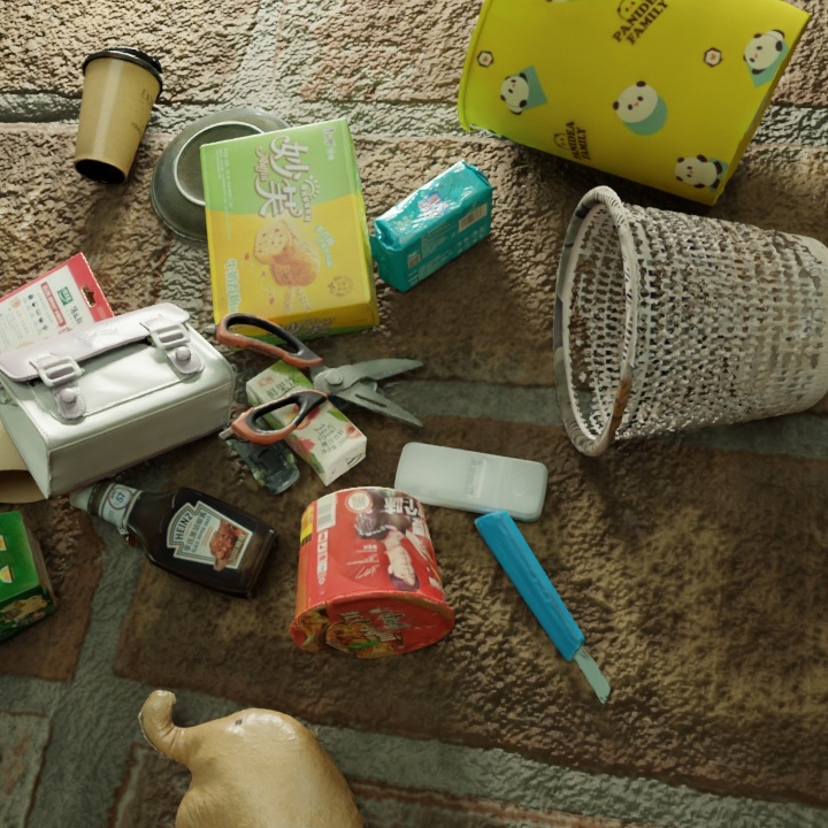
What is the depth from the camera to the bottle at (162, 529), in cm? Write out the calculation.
Edge pixels: (71, 493), (262, 572)
Actual size parallel to the image plane ≈ 19.1 cm
Size in the image = √((262 − 71)² + (572 − 493)²) = 207 px
Focal length ≈ 1060 px
Depth = focal length × actual size / size in the image = 1060 × 19.1 / 207 = 97.8 cm
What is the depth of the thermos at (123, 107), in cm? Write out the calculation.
Edge pixels: (125, 47), (111, 184)
Actual size parallel to the image plane ≈ 15.5 cm
Size in the image = √((125 − 111)² + (184 − 47)²) = 138 px
Depth = focal length × actual size / size in the image = 1060 × 15.5 / 138 = 119.1 cm
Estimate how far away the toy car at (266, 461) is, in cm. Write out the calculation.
Edge pixels: (233, 436), (280, 494)
Actual size parallel to the image plane ≈ 7.1 cm
Size in the image = √((280 − 233)² + (494 − 436)²) = 75 px
Depth = focal length × actual size / size in the image = 1060 × 7.1 / 75 = 100.3 cm
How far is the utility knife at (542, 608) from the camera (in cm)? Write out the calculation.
Edge pixels: (488, 514), (607, 701)
Actual size parallel to the image plane ≈ 19.0 cm
Size in the image = √((607 − 488)² + (701 − 514)²) = 222 px
Depth = focal length × actual size / size in the image = 1060 × 19.0 / 222 = 90.7 cm
